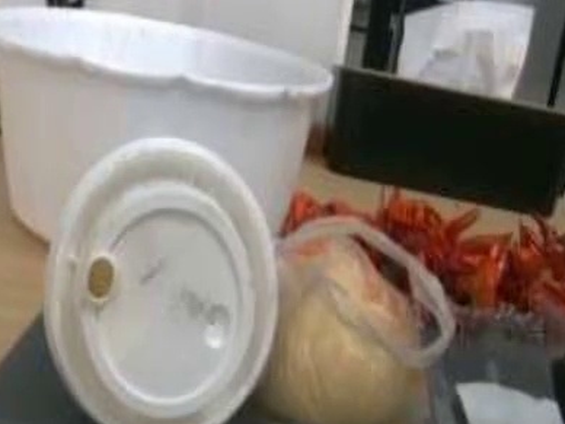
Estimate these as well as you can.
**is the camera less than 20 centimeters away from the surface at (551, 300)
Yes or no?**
no

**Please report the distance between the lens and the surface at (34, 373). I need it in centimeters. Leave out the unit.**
28.7

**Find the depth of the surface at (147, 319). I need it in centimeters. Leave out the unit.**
24.5

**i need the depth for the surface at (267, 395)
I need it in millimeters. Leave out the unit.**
289

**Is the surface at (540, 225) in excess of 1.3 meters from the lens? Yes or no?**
no

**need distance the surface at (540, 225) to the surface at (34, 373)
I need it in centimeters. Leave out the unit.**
37.5

